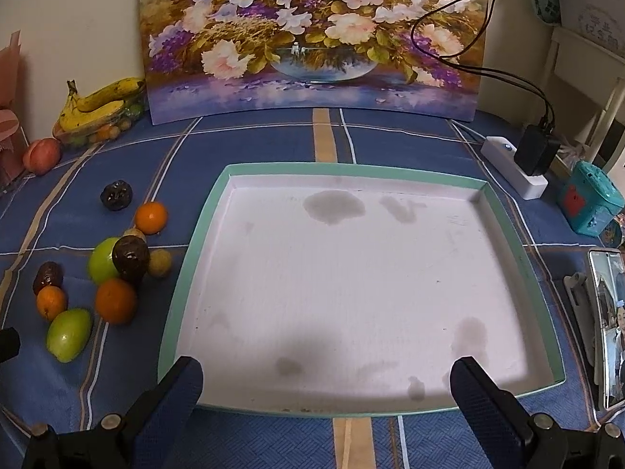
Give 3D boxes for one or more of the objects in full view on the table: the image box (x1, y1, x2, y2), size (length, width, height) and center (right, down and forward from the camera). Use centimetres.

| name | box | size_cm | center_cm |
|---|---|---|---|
| orange fruit | [95, 278, 137, 325] | [3.5, 3.3, 2.7] | [-16.2, 5.2, 19.8] |

